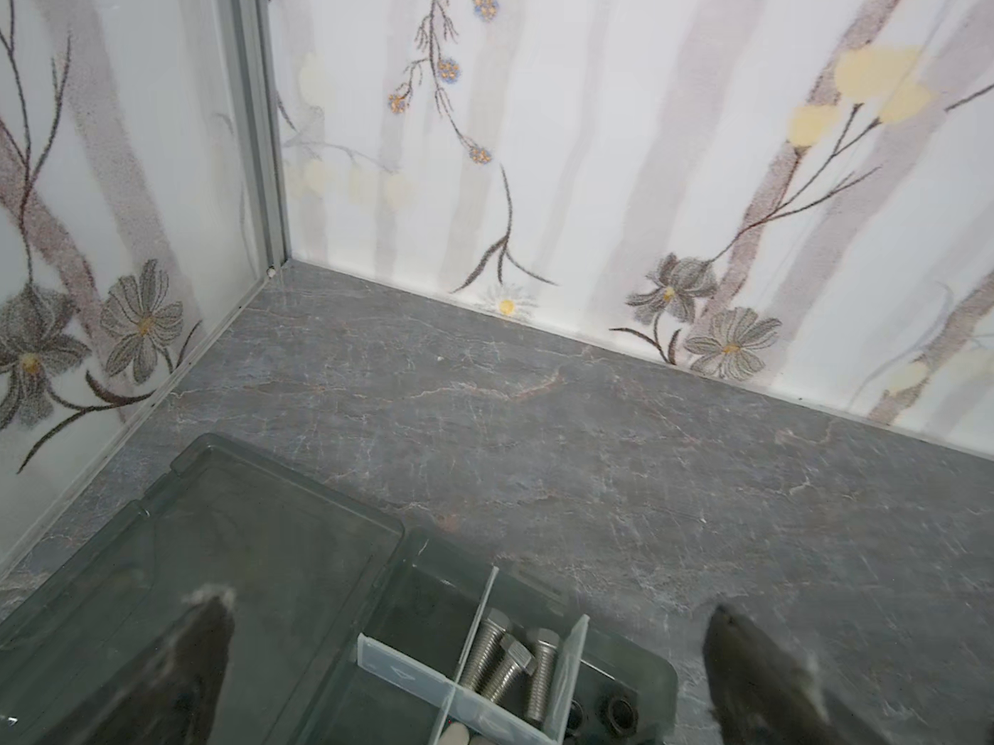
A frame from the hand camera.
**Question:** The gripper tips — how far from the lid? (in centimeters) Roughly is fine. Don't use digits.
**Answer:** thirty-four centimetres

